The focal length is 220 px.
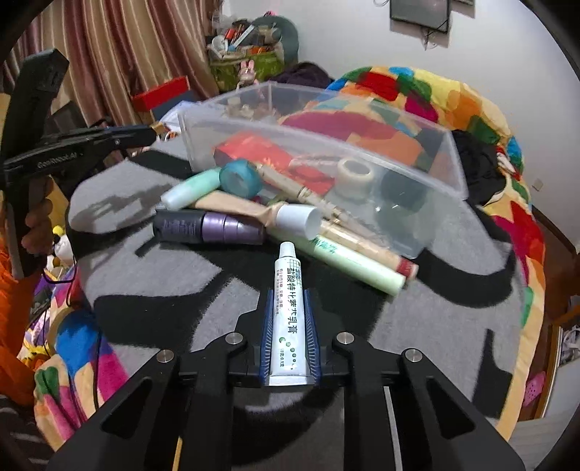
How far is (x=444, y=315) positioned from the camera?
0.13m

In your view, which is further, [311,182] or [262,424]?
[311,182]

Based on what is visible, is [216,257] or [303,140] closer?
[303,140]

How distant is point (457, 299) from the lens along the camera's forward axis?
13.7 centimetres

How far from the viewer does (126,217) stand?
0.20 meters

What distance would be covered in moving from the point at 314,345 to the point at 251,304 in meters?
0.07

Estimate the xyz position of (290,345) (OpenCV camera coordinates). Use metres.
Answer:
(0.003, 0.045, 0.089)

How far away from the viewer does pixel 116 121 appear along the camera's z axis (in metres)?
1.16

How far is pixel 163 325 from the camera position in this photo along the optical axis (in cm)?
12.5

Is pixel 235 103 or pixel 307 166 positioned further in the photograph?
pixel 235 103

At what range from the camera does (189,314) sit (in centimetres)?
13.2

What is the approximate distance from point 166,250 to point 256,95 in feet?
0.78

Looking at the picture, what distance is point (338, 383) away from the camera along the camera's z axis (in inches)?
2.60

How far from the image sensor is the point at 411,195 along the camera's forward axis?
0.13m

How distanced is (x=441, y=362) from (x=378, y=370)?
3.88 inches

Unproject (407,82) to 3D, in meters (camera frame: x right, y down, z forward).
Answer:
(0.443, -0.571, 0.571)

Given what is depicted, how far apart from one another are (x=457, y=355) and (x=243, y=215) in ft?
0.62
